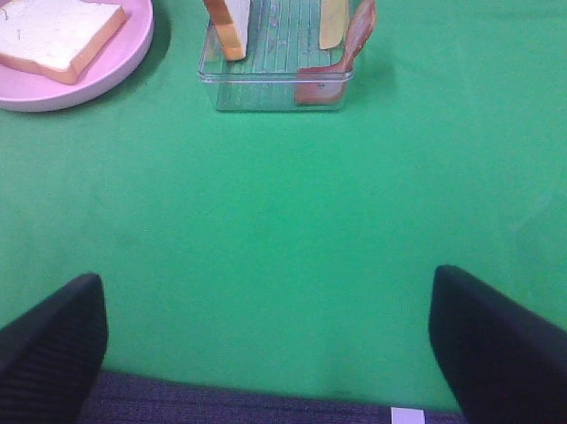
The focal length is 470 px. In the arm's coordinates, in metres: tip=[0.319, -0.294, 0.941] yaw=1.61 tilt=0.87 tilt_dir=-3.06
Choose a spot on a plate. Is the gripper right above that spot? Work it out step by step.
Plate: at (8, 88)
Where the gripper would land: (269, 386)
Gap right in the picture ~ -0.252 m
Gap up in the picture ~ 0.273 m
Picture right, in the arm's axes = (cos(yaw), sin(yaw)) = (cos(1.61), sin(1.61)) = (-0.039, 0.999)
Picture up, in the arm's axes = (-sin(yaw), cos(yaw)) = (-0.999, -0.039)
Move = gap right * picture right + gap up * picture up = -0.252 * (-0.039, 0.999) + 0.273 * (-0.999, -0.039) = (-0.263, -0.262) m
Target = tip + move = (0.319, -0.294) + (-0.263, -0.262) = (0.056, -0.556) m
Distance to move = sqrt((-0.263)**2 + (-0.262)**2) = 0.371 m
Lined up (within 0.02 m)? 0.371 >= 0.02, so no
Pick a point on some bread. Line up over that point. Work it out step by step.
Bread: at (47, 35)
Where the gripper would land: (269, 386)
Gap right in the picture ~ -0.216 m
Gap up in the picture ~ 0.324 m
Picture right, in the arm's axes = (cos(yaw), sin(yaw)) = (cos(1.61), sin(1.61)) = (-0.039, 0.999)
Picture up, in the arm's axes = (-sin(yaw), cos(yaw)) = (-0.999, -0.039)
Move = gap right * picture right + gap up * picture up = -0.216 * (-0.039, 0.999) + 0.324 * (-0.999, -0.039) = (-0.315, -0.228) m
Target = tip + move = (0.319, -0.294) + (-0.315, -0.228) = (0.004, -0.522) m
Distance to move = sqrt((-0.315)**2 + (-0.228)**2) = 0.389 m
Lined up already (within 0.02 m)? 0.389 >= 0.02, so no
